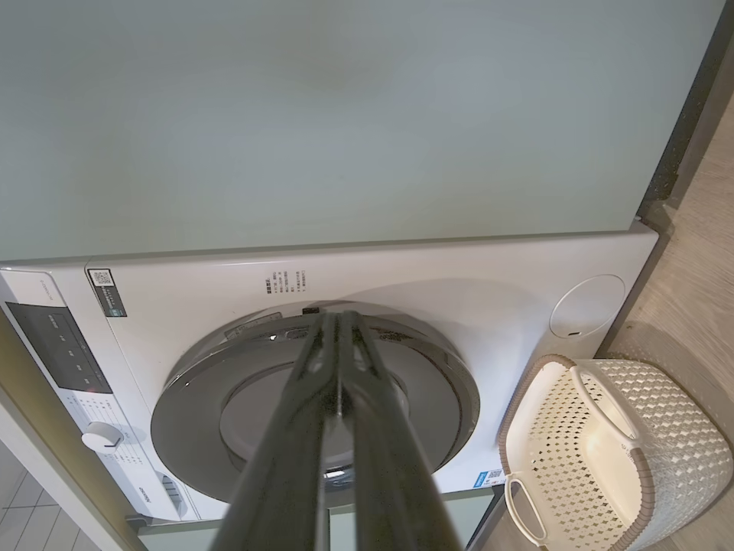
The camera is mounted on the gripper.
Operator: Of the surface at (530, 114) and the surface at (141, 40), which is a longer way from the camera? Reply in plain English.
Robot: The surface at (530, 114) is further away.
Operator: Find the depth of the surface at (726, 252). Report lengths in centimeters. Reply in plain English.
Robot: Close to 43.0 centimetres.
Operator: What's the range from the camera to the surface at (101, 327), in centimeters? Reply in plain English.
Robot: Approximately 40.1 centimetres.
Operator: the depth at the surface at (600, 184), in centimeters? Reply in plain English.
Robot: 41.9 centimetres, roughly.
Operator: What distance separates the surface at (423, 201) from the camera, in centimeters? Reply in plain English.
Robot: Estimated at 38.9 centimetres.
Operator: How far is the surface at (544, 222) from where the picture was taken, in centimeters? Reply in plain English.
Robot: It's 43.1 centimetres away.
